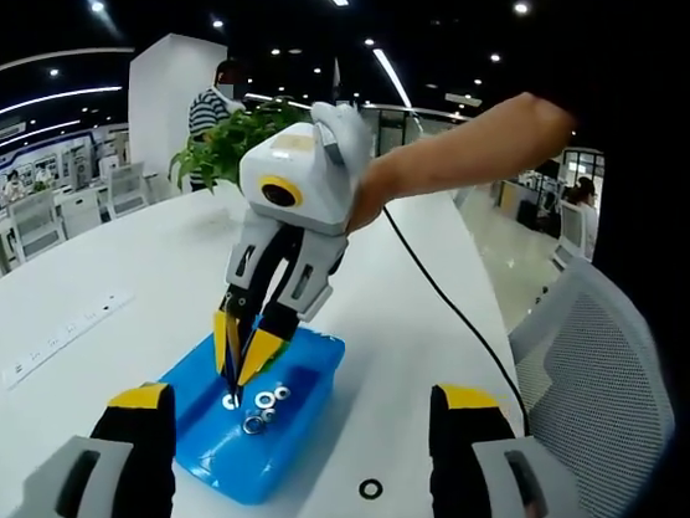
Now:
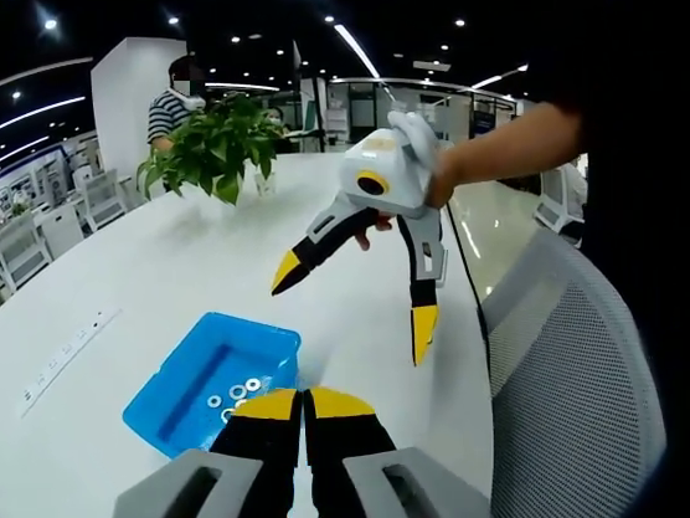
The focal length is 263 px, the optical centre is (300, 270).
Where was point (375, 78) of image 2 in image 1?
[406, 107]
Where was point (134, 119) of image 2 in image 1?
[167, 119]
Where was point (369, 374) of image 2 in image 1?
[406, 393]
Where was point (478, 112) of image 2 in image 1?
hidden
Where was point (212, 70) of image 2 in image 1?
[249, 80]
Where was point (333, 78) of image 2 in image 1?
[365, 103]
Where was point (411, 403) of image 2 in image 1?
hidden
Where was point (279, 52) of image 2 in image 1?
[317, 70]
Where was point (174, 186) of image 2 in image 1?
[207, 182]
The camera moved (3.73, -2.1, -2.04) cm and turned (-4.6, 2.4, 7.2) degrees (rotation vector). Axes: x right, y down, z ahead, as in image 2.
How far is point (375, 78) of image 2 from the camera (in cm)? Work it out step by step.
Match in image 1: (406, 107)
Lens distortion: too large to triangulate
Depth by eye: about 461.1 cm
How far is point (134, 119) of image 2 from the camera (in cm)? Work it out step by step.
Match in image 1: (167, 119)
Lens distortion: too large to triangulate
Depth by eye: about 221.9 cm
